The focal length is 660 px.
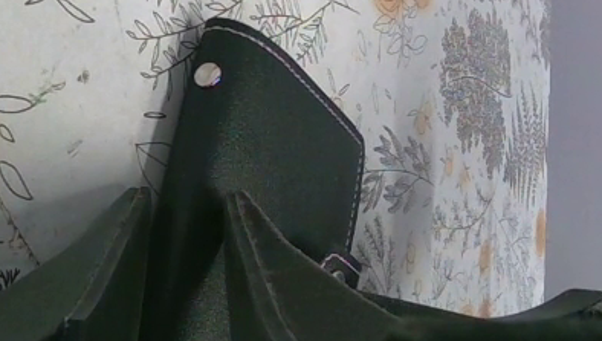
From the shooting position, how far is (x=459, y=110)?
0.372 metres

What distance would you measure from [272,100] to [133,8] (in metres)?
0.046

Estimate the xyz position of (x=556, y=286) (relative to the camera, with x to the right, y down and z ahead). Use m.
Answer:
(0.220, 0.100, 0.626)

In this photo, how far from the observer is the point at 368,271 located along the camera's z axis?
27.1 cm

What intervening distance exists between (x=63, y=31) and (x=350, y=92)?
139 mm

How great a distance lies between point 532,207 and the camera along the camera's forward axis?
1.787 feet

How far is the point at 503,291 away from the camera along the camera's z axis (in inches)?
18.54

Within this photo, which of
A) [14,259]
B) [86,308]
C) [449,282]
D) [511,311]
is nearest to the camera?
[86,308]

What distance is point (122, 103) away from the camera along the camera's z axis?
0.471ft

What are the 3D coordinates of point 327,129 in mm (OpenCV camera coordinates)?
(7, -13, 201)

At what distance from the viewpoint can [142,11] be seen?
0.148 metres

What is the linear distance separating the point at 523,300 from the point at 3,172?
0.476 metres

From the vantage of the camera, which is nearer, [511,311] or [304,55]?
[304,55]

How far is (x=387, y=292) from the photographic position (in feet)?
0.948

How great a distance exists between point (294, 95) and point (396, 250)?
13.2 centimetres

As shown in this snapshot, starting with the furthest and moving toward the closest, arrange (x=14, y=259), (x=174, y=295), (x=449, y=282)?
(x=449, y=282) → (x=174, y=295) → (x=14, y=259)

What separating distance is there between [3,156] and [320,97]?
103 mm

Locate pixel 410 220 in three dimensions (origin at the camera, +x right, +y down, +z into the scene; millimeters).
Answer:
(48, 22, 311)

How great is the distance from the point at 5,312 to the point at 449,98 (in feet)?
1.011

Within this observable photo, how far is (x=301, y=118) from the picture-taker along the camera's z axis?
0.188 m

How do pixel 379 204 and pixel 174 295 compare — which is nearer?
pixel 174 295

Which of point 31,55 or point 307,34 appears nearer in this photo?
point 31,55

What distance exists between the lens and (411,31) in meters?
0.303
